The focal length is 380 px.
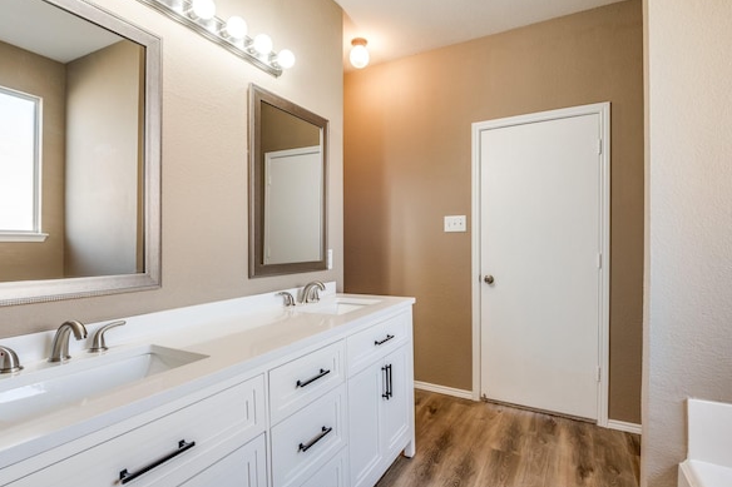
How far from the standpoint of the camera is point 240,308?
162 centimetres

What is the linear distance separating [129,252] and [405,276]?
2.02 m

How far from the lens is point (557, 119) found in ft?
7.93

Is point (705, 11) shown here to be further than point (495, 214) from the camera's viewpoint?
No

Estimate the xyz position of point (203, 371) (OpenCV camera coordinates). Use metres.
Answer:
(-0.39, 0.31, 0.92)

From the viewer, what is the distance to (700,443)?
1.01m

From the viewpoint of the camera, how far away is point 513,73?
8.42 feet

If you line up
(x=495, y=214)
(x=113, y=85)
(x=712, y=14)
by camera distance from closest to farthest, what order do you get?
(x=712, y=14)
(x=113, y=85)
(x=495, y=214)

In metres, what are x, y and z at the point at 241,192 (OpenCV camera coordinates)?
(-0.54, -0.22, 1.66)

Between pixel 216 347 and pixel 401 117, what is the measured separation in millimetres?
2333

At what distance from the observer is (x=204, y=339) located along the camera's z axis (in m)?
1.27

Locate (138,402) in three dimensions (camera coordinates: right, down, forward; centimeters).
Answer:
(-45, 32, 75)

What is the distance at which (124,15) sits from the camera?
1251 millimetres

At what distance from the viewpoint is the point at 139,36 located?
4.20 feet

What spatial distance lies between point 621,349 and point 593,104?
4.90 ft

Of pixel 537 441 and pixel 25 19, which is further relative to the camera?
pixel 537 441

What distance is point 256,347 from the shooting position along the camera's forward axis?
3.68 ft

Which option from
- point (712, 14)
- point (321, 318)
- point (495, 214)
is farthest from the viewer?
point (495, 214)

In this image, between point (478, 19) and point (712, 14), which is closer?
point (712, 14)

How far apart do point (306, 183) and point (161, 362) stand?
3.83 feet

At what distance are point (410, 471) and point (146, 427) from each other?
146cm

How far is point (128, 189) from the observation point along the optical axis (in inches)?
49.2

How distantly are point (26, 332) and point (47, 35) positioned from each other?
815mm
